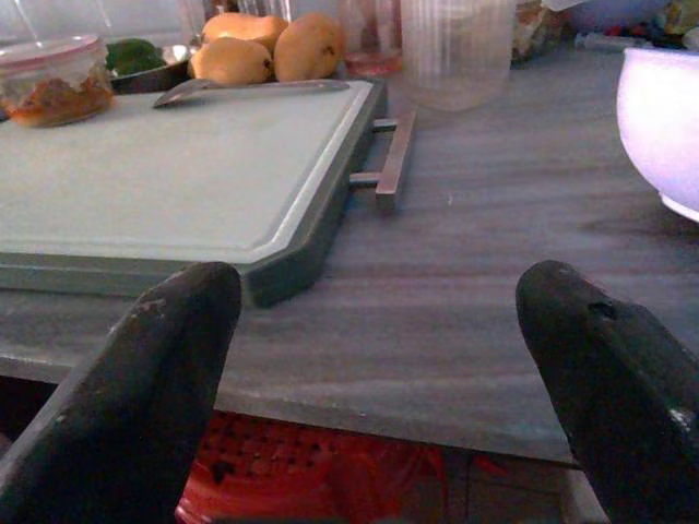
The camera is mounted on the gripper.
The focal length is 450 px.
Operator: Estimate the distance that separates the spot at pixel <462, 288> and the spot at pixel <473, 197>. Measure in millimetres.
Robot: ~76 millimeters
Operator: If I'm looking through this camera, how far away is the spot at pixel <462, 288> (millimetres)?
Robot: Estimated at 184 millimeters.
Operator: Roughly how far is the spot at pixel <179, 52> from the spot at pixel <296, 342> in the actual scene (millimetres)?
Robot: roughly 489 millimeters
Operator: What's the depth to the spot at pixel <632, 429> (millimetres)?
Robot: Roughly 62 millimeters.
